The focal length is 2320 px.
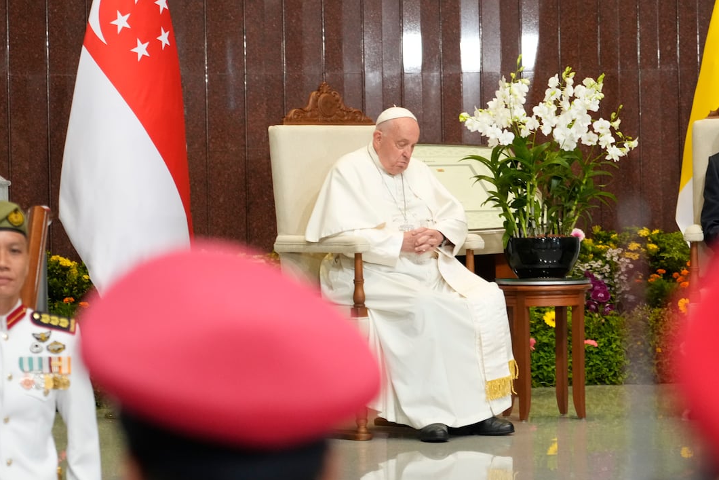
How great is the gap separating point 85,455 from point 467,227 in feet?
23.1

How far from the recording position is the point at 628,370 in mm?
1630

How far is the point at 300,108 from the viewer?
12.7 metres

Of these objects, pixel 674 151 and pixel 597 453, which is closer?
pixel 597 453

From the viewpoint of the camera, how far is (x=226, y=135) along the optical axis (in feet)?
56.7

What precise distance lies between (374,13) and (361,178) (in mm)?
5864

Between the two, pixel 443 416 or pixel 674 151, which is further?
pixel 674 151

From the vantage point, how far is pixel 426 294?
11.2 metres

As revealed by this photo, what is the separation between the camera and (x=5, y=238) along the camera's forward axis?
17.2 feet

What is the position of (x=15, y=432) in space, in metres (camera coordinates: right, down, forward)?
(-0.76, 0.43, 5.18)

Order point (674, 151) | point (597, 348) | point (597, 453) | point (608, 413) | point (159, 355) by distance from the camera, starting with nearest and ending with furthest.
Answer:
1. point (159, 355)
2. point (597, 453)
3. point (608, 413)
4. point (597, 348)
5. point (674, 151)

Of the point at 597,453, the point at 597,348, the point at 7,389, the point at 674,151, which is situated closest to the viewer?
the point at 7,389

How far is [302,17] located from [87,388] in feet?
40.4

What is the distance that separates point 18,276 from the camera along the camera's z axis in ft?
17.3

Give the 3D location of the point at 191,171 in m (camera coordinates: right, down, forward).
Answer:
(-1.25, -0.51, 17.24)

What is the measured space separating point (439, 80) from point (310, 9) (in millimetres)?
1136

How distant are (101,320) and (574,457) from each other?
27.8 ft

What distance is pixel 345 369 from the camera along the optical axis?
1.52 metres

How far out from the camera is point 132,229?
42.8ft

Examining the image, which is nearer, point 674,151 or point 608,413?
point 608,413

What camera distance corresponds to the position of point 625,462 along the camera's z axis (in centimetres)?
965

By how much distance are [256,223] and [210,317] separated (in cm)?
1589

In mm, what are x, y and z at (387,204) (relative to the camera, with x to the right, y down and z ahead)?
(145, -185, 11936)
